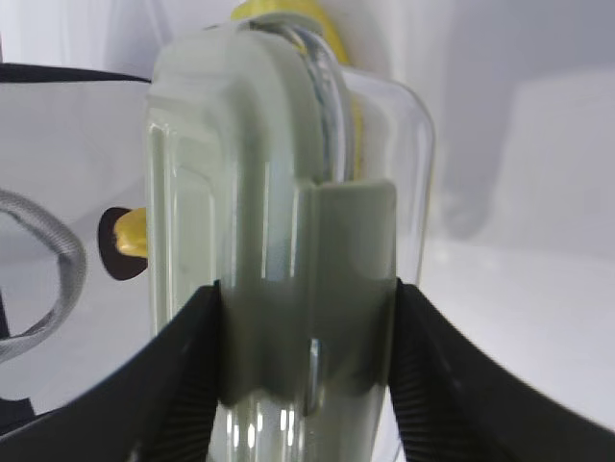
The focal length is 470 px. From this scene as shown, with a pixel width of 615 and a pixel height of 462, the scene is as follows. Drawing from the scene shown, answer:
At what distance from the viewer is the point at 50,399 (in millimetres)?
322

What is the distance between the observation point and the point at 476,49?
18.6 cm

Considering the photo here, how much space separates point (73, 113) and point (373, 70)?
212 mm

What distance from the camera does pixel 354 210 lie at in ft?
0.310

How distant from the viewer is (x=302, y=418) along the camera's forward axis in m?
0.100

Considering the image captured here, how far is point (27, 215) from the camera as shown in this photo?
308mm

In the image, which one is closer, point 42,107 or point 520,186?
point 520,186

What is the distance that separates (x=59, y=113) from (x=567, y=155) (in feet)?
0.980

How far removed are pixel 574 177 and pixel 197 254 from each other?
133 millimetres

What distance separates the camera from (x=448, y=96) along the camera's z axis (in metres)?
0.197

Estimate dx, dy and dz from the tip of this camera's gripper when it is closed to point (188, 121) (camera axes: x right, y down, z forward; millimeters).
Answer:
(-30, -49, 1)

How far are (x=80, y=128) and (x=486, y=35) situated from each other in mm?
263

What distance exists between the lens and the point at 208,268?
12.4 cm

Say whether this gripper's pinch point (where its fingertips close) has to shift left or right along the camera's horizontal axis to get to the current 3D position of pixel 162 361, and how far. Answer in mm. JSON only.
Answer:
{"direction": "left", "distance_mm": 24}

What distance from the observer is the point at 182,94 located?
0.411ft

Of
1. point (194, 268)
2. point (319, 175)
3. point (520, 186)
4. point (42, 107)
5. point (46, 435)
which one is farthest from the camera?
point (42, 107)

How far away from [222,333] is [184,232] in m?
0.040

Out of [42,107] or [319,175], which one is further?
[42,107]

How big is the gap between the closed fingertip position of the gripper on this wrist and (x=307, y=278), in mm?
29

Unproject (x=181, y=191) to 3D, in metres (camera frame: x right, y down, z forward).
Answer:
(-0.036, -0.006, 0.133)

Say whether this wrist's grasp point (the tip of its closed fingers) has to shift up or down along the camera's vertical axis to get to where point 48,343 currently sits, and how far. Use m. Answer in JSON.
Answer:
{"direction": "down", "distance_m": 0.061}

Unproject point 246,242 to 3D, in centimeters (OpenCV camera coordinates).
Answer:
(-1.3, 0.6, 10.0)

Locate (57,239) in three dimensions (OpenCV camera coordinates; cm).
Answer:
(-16.9, 1.7, 31.9)

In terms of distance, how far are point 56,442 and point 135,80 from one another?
324 millimetres

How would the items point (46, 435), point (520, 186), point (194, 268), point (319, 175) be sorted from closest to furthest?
point (46, 435), point (319, 175), point (194, 268), point (520, 186)

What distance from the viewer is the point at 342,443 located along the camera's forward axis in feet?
0.342

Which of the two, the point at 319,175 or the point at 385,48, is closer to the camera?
the point at 319,175
